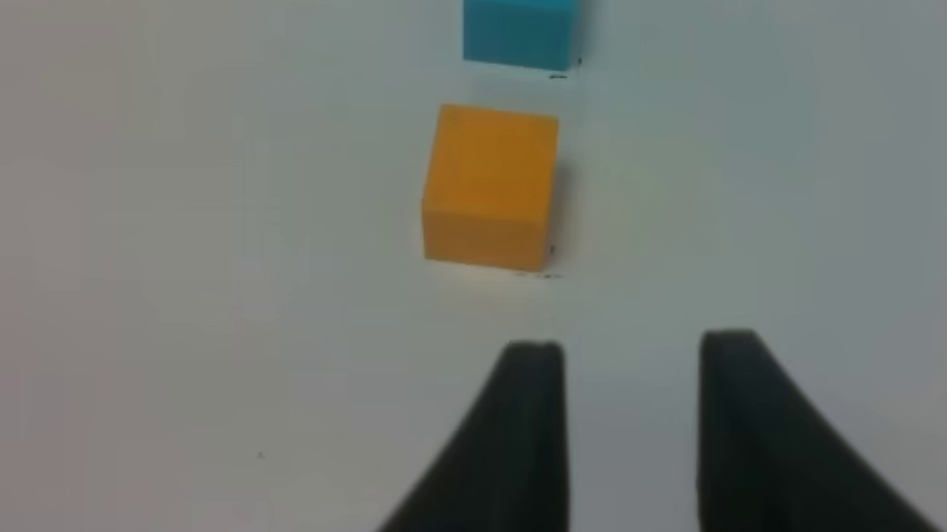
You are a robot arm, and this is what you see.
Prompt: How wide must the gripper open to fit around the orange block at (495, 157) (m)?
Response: 0.040m

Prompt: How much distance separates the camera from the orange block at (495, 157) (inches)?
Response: 14.0in

